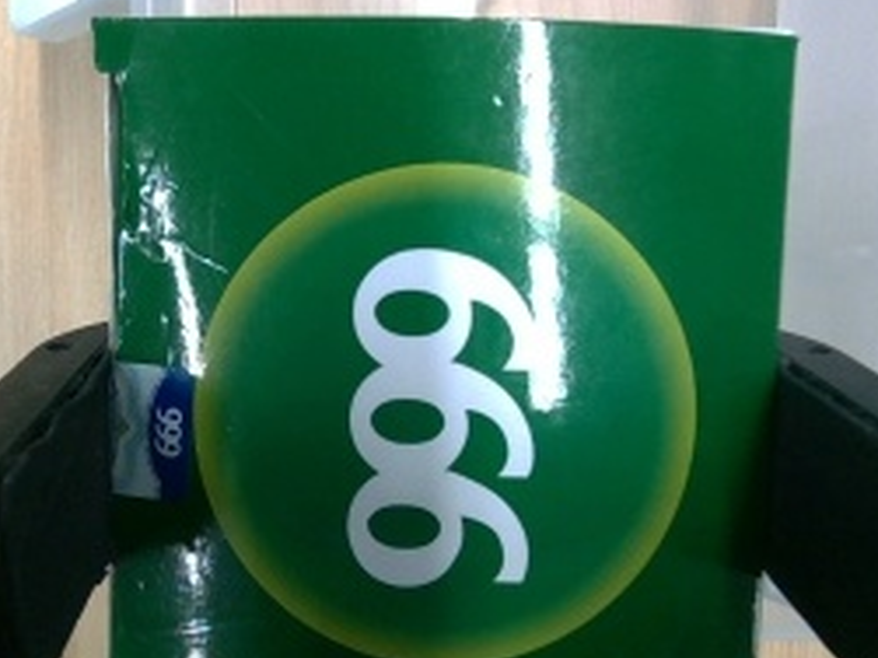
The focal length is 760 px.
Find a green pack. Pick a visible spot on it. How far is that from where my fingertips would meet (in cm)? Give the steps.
Where the fingertips would meet: at (415, 373), depth ~ 11.2 cm
Green pack: at (452, 208), depth ~ 7.9 cm
Ahead = object depth - fingertip depth = 7.9 - 11.2 = -3.3 cm
Right of the fingertips ~ 0.1 cm
Down from the fingertips ~ -2.0 cm
Straight-line distance = sqrt(ahead**2 + right**2 + down**2) = sqrt((-3.3)**2 + 0.1**2 + (-2.0)**2) = 3.9 cm
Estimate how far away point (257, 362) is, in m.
0.082
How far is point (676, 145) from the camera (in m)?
0.079
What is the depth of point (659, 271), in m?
0.080
